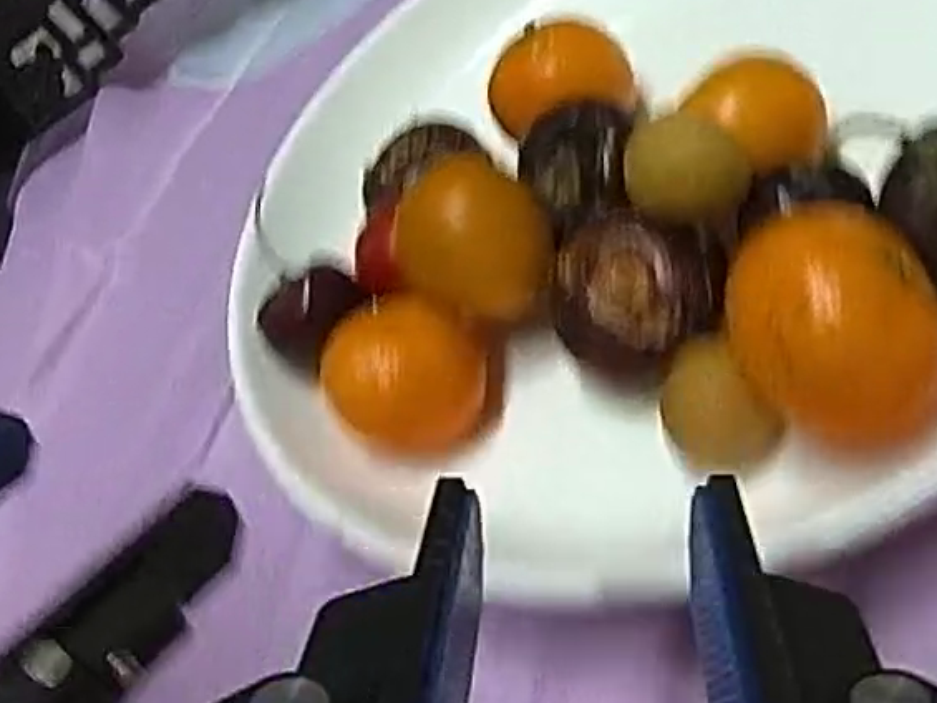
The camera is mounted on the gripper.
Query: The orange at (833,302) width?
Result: 1.4 in.
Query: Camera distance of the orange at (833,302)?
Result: 6.7 in.
